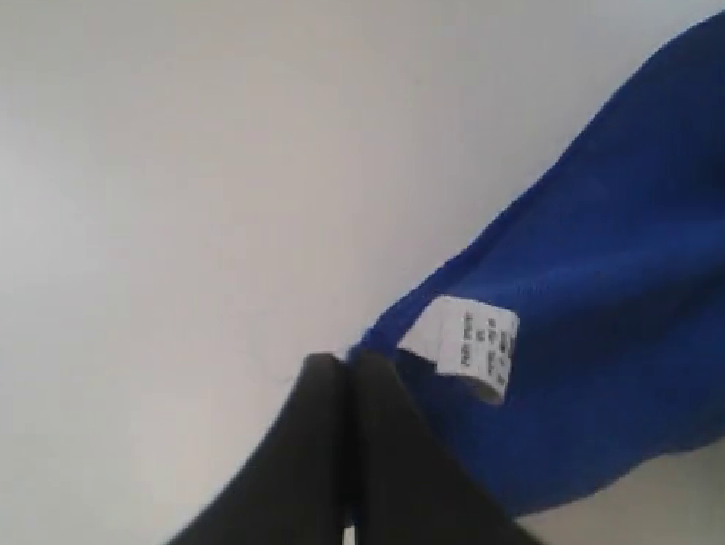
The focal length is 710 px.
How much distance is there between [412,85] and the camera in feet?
1.554

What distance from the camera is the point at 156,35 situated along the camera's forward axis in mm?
504

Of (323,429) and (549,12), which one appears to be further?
(549,12)

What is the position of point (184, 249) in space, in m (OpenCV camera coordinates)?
(-0.116, -0.015, 0.461)

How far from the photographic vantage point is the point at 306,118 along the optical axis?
47.6 centimetres

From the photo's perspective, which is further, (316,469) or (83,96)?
(83,96)

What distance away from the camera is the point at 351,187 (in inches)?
18.12

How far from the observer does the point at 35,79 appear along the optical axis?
0.503m

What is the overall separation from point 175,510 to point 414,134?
0.883ft

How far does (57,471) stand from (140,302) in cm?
10.8

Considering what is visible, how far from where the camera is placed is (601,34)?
0.464 metres

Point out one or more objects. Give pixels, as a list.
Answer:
- small white tag (473, 349)

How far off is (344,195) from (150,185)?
5.20 inches

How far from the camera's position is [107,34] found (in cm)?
50.8

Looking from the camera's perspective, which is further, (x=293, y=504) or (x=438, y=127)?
(x=438, y=127)

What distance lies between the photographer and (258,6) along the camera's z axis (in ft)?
1.648

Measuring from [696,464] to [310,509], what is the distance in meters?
0.375

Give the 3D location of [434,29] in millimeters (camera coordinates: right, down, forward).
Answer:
(49, -166, 482)
